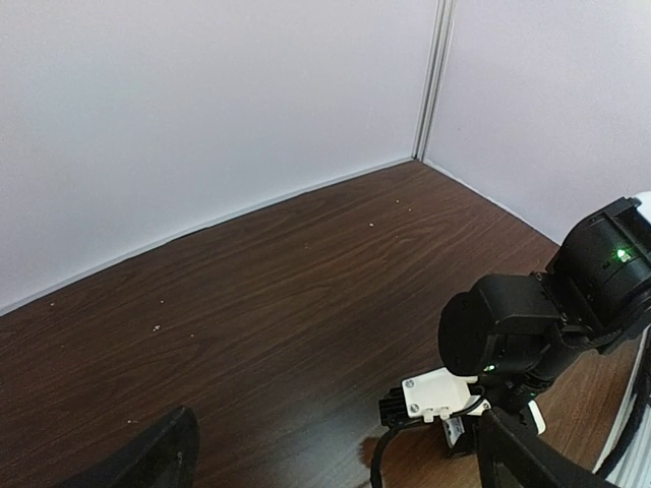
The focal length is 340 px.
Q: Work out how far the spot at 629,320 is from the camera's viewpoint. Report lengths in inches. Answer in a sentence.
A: The spot at 629,320 appears at a camera distance of 6.2 inches.
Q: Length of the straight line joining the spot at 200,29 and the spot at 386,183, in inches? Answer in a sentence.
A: The distance of the spot at 200,29 from the spot at 386,183 is about 20.1 inches.
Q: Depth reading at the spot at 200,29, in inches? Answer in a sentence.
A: In this image, the depth of the spot at 200,29 is roughly 16.6 inches.
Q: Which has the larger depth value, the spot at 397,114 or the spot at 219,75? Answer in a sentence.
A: In this photo, of the spot at 397,114 and the spot at 219,75, the more distant one is the spot at 397,114.
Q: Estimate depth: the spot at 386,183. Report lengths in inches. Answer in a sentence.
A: Looking through the camera, the spot at 386,183 is about 30.3 inches away.
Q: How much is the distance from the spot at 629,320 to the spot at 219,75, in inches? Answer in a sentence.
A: As the crow flies, the spot at 629,320 to the spot at 219,75 is 23.6 inches.
